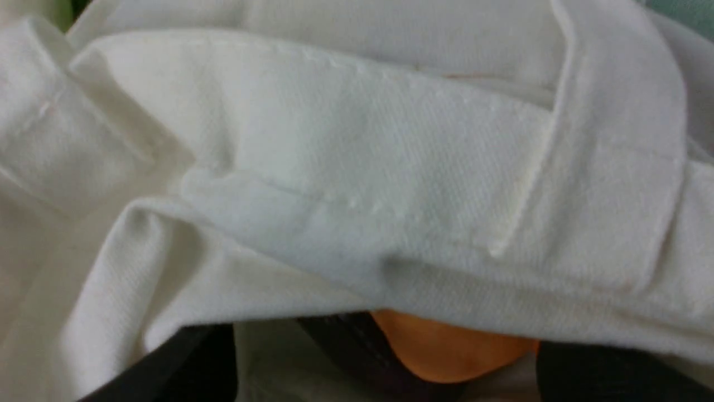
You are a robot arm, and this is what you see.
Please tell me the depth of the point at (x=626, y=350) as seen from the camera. The camera is 8.9 centimetres from the point at (x=626, y=350).
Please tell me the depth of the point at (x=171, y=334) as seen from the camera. The camera is 10.7 centimetres from the point at (x=171, y=334).
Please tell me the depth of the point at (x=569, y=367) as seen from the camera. The camera is 10.1 centimetres from the point at (x=569, y=367).
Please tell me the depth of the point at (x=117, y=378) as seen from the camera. The camera is 8.5 centimetres from the point at (x=117, y=378).
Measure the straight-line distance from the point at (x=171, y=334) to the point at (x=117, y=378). About 2.3 centimetres, straight-line.
